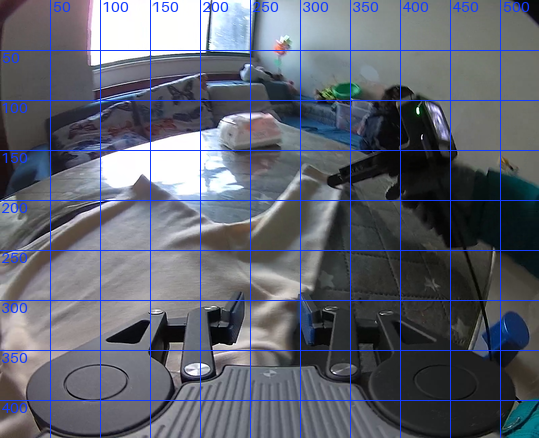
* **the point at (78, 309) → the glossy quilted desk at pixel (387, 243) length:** 34cm
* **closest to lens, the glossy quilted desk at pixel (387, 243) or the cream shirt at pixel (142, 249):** the cream shirt
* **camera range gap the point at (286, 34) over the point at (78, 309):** 202cm
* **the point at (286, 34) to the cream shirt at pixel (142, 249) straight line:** 306cm
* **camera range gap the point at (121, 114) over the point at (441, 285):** 114cm
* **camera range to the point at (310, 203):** 32cm
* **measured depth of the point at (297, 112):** 239cm
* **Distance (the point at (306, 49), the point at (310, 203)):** 268cm
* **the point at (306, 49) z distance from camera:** 212cm
